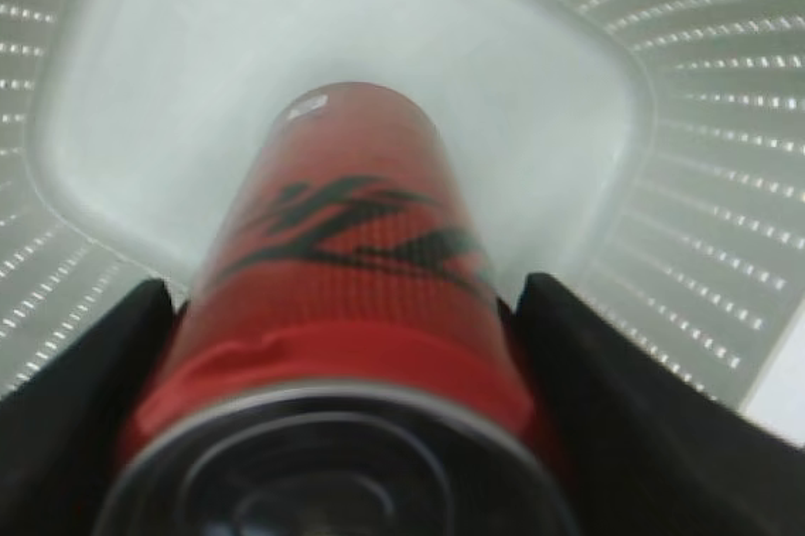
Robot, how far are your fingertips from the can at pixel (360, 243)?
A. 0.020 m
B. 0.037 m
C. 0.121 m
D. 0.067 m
B
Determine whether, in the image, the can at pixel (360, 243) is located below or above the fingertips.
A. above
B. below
A
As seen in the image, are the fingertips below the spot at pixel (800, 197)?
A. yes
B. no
A
